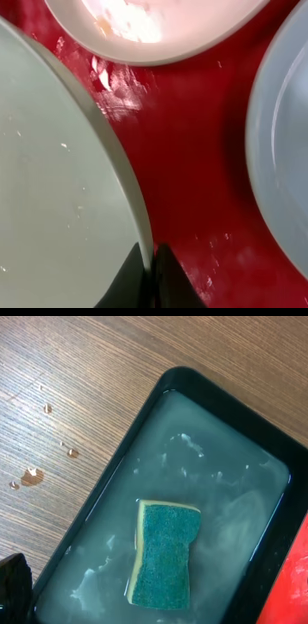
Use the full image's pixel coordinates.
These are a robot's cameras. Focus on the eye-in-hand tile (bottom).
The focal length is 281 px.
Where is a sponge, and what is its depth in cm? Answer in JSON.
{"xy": [166, 555], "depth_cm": 24.7}
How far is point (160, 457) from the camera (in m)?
0.281
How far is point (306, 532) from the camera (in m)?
0.314
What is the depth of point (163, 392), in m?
0.283
